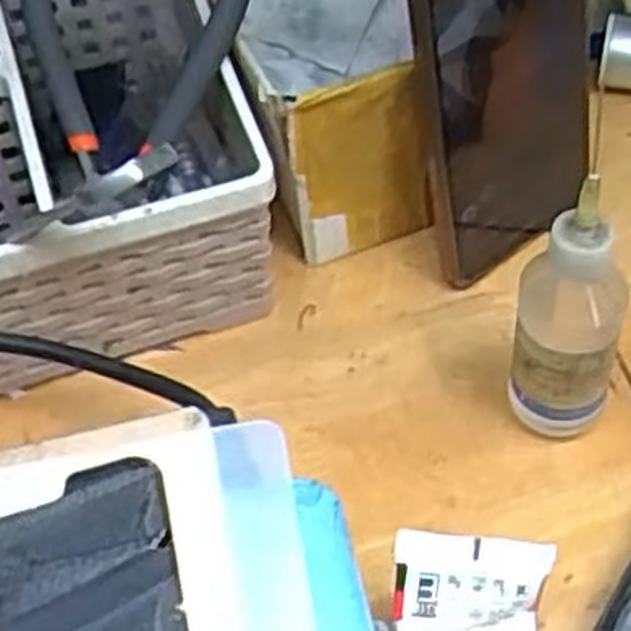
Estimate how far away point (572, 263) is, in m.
0.32
